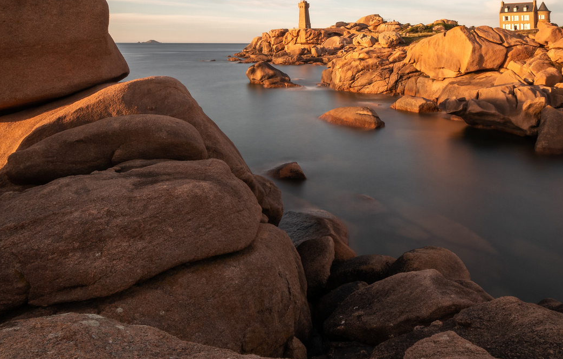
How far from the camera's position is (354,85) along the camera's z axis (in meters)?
47.4

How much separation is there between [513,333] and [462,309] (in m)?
1.12

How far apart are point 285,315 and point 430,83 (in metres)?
36.2

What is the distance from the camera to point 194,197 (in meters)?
5.95

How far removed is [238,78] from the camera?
6754 cm

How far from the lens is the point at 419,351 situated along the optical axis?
4756 millimetres

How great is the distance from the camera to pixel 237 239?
6.31m

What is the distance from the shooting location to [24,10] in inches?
331

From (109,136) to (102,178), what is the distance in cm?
133

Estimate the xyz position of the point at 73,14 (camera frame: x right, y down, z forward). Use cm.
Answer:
(-433, -346, 888)

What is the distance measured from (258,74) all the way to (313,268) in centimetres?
5058

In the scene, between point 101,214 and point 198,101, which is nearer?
point 101,214

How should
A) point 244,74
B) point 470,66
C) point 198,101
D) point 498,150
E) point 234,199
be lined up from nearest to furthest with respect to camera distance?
point 234,199, point 498,150, point 470,66, point 198,101, point 244,74

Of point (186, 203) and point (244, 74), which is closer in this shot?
point (186, 203)

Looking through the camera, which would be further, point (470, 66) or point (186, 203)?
point (470, 66)

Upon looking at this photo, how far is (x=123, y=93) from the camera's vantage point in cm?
863

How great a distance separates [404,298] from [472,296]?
1.05 metres

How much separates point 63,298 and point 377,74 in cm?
4469

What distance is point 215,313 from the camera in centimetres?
582

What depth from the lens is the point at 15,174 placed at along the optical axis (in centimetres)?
716

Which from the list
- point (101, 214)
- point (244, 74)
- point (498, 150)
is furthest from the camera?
point (244, 74)

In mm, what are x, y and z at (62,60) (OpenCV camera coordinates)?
(-4675, -2570, 9206)

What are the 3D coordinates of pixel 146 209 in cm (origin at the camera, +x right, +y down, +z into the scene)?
(-172, 37, 563)
